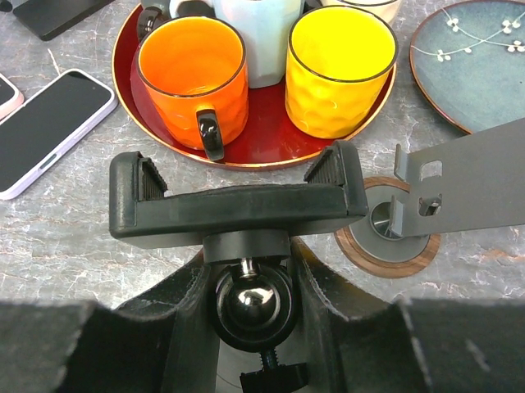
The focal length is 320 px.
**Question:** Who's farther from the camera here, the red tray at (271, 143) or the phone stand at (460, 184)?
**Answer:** the red tray

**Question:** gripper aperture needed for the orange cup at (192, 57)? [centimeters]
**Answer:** roughly 8.0 centimeters

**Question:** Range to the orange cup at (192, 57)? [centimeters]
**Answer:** roughly 30.0 centimeters

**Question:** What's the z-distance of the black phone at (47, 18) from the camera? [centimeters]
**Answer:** roughly 39.0 centimeters

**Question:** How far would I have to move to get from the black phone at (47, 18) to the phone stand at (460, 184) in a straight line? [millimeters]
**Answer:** roughly 481 millimeters

